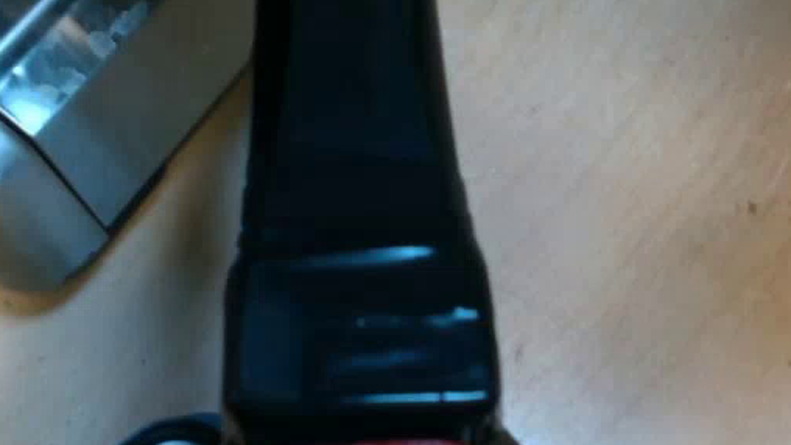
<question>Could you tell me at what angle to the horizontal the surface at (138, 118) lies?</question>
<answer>roughly 81 degrees</answer>
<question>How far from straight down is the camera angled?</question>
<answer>roughly 26 degrees</answer>
